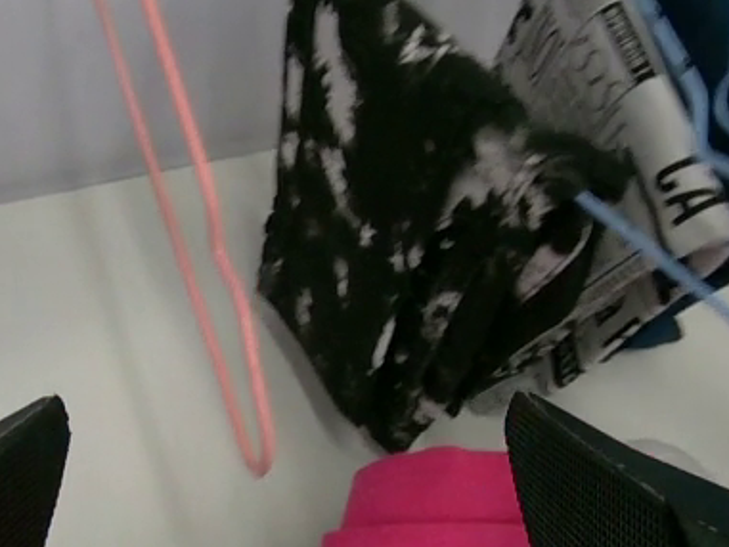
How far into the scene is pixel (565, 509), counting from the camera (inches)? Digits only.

4.7

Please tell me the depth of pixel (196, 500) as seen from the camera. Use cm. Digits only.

51.7

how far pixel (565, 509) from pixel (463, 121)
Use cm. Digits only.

27.0

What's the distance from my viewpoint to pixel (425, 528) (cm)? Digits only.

36.7

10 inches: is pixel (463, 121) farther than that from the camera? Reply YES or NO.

YES

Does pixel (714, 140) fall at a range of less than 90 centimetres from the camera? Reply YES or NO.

YES

